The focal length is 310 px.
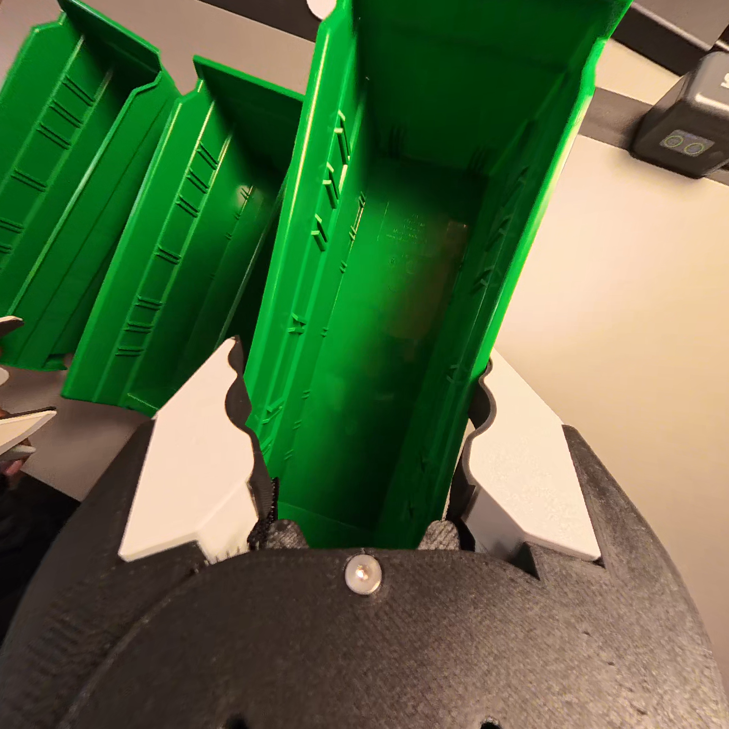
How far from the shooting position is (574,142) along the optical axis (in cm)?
29.9

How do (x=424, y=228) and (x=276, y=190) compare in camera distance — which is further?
(x=276, y=190)

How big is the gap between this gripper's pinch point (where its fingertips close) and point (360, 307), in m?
0.057

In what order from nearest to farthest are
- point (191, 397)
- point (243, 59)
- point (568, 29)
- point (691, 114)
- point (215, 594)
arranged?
point (215, 594) → point (191, 397) → point (568, 29) → point (691, 114) → point (243, 59)

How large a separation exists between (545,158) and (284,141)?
24.1 centimetres

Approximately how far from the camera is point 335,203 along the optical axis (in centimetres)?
15.5

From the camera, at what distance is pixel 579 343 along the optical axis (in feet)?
0.984

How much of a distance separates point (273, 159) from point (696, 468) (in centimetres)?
50.7

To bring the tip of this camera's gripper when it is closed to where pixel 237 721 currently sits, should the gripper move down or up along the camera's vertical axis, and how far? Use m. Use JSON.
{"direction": "down", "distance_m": 0.058}

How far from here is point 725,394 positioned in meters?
0.287

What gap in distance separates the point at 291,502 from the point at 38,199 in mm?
374

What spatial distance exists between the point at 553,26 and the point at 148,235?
282mm

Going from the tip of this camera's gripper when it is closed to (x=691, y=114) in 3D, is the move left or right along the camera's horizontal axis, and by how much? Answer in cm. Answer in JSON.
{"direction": "right", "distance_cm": 26.1}

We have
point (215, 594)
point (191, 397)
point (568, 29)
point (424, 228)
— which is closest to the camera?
point (215, 594)

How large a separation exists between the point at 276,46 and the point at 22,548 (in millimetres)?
586

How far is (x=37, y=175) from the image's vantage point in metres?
0.284

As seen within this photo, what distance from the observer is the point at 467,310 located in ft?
0.485

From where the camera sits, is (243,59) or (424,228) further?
(243,59)

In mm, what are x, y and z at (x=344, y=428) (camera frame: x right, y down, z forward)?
(-14, 44, 212)

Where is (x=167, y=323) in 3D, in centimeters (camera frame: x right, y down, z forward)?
(-19.3, -4.0, 29.9)

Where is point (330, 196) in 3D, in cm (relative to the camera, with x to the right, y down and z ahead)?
(-1.6, -8.2, 15.0)

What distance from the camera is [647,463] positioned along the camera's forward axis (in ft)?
0.965

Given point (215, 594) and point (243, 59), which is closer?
point (215, 594)

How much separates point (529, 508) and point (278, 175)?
0.371m

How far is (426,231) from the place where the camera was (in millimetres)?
199

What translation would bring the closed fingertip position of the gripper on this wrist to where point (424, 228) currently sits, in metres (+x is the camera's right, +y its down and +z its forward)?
(0.040, -0.074, 0.046)

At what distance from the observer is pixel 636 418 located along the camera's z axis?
0.968 ft
